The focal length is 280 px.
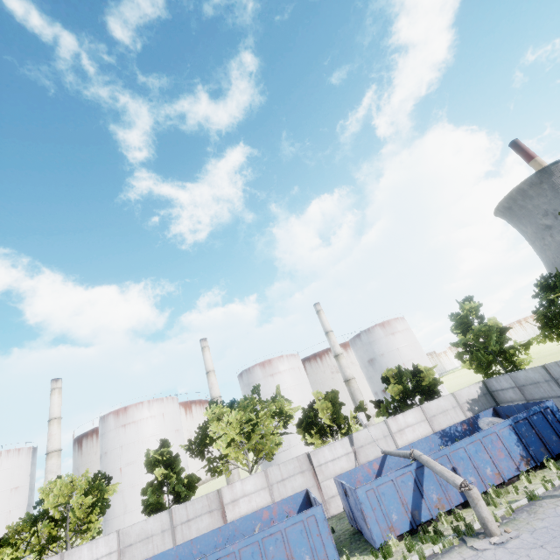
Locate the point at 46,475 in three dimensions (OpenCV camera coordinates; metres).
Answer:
(-34.25, 28.72, 41.12)

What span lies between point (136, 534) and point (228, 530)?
6.29 m

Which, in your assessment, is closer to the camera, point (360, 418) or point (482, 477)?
point (482, 477)

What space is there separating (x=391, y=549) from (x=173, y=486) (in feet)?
59.7

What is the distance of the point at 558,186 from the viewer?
7812 centimetres

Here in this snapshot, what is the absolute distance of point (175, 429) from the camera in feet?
160

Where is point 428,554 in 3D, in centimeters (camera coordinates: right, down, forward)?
(542, 1003, 1023)

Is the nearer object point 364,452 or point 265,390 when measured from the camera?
point 364,452

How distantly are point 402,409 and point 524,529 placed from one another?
46.1ft

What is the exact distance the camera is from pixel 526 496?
36.9 feet

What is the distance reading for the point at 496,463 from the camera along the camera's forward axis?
13.3 metres

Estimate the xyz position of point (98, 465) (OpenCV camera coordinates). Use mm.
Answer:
(-47903, 49058, 73875)

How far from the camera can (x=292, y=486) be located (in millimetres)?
18266

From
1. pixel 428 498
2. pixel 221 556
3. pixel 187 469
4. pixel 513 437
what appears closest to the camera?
pixel 221 556

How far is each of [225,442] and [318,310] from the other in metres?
38.4

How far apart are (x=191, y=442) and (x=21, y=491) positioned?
4474 centimetres

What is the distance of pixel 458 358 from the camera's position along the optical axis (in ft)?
78.5

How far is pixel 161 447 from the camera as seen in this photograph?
915 inches

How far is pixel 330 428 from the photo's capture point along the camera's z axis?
2136cm

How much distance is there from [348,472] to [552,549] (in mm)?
9622

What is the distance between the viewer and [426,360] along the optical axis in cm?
5394

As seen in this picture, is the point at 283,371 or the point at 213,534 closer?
the point at 213,534

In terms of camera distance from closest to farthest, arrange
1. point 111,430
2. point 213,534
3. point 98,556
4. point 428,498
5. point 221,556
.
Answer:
1. point 221,556
2. point 428,498
3. point 213,534
4. point 98,556
5. point 111,430
